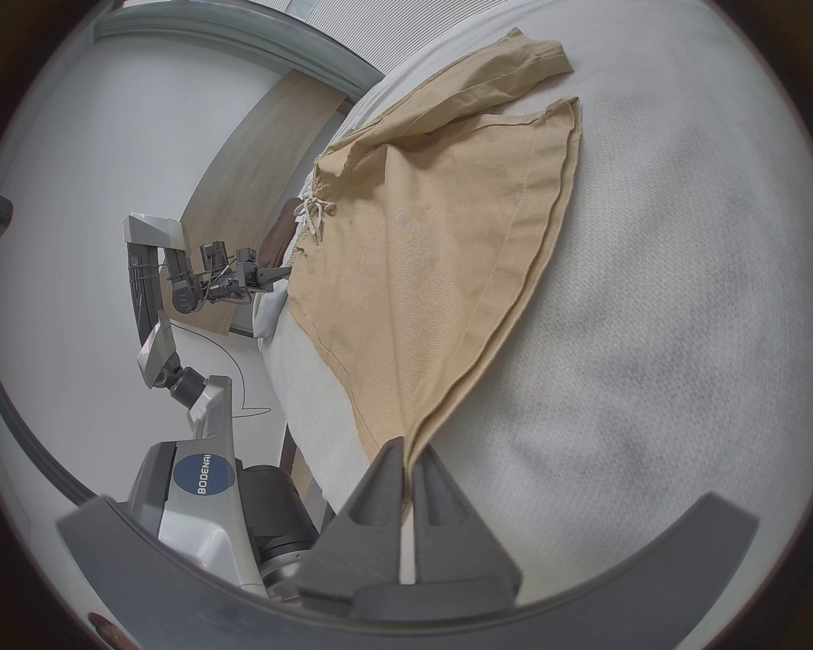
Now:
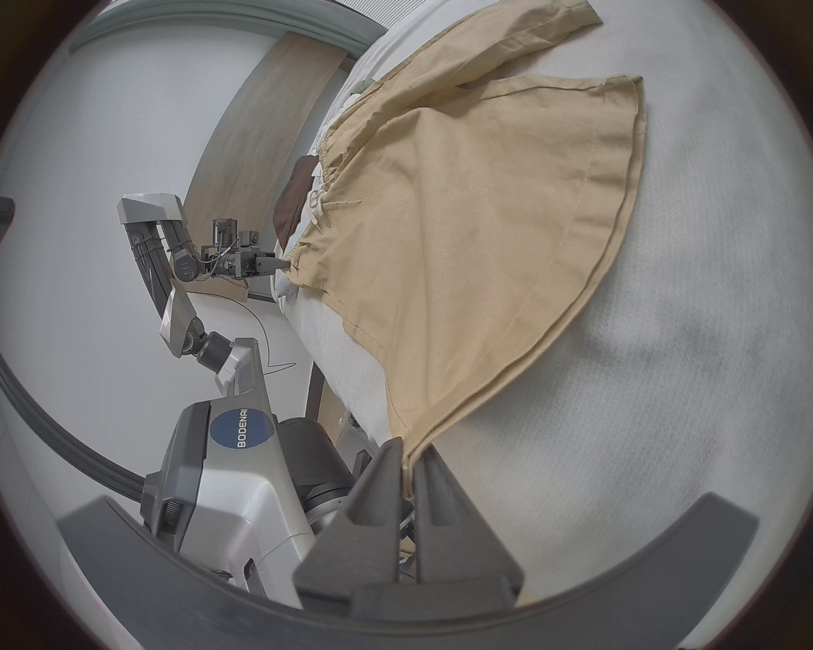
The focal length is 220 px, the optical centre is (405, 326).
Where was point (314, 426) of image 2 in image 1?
[280, 475]
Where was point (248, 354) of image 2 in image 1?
[220, 394]
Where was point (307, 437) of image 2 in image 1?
[272, 486]
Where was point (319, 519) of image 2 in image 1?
[277, 570]
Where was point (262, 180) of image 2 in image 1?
[253, 215]
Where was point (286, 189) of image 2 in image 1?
[272, 229]
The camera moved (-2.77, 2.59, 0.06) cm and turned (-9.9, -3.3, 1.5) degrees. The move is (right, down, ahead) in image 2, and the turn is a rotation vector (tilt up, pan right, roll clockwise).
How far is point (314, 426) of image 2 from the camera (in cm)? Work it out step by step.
Same point in image 1: (280, 475)
Lens distortion: too large to triangulate
Depth by eye: about 33.7 cm
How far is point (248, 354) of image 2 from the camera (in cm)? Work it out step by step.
Same point in image 1: (220, 394)
Lens distortion: too large to triangulate
Depth by eye: about 41.8 cm
